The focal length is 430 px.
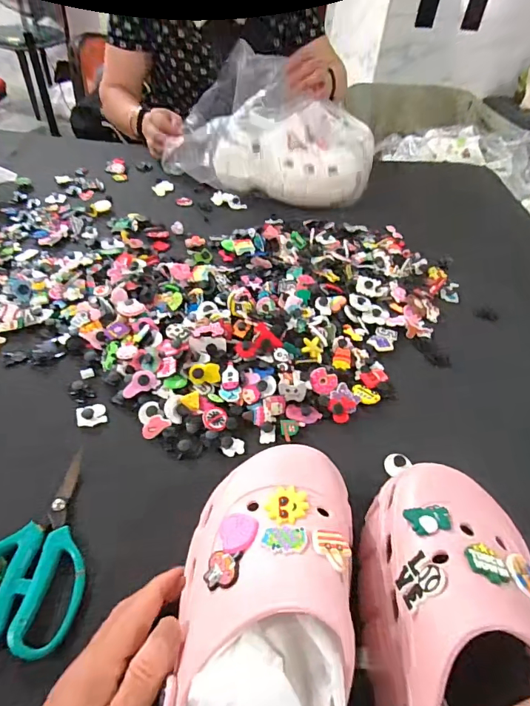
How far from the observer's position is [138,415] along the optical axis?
416 mm

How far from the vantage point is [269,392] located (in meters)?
0.438

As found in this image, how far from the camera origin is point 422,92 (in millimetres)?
1330

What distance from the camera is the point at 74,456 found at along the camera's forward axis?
0.386m

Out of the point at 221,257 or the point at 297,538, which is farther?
the point at 221,257

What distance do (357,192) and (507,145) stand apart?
0.847 m

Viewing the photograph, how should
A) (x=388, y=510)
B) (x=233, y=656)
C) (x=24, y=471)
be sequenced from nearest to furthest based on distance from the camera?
(x=233, y=656) → (x=388, y=510) → (x=24, y=471)

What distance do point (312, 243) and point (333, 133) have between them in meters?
0.266

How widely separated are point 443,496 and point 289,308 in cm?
28.7

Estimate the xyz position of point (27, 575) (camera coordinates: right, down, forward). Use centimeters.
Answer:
(-17.7, 16.5, 31.8)

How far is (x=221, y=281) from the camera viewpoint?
1.803 feet

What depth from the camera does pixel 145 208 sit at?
0.707 metres

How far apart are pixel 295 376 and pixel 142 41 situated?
0.899 meters

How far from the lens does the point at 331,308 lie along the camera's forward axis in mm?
539

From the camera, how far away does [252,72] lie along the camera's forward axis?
769 millimetres

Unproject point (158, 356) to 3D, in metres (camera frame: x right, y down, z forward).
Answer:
(-0.113, 0.004, 0.451)

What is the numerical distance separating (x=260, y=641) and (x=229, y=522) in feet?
0.249

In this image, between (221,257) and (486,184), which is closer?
(221,257)

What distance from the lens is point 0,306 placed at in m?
0.501

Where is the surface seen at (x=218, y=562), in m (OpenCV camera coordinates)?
(-0.028, 0.125, 0.256)

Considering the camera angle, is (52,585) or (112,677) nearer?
(112,677)

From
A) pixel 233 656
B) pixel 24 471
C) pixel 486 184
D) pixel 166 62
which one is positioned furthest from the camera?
pixel 166 62

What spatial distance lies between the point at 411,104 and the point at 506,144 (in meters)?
0.316
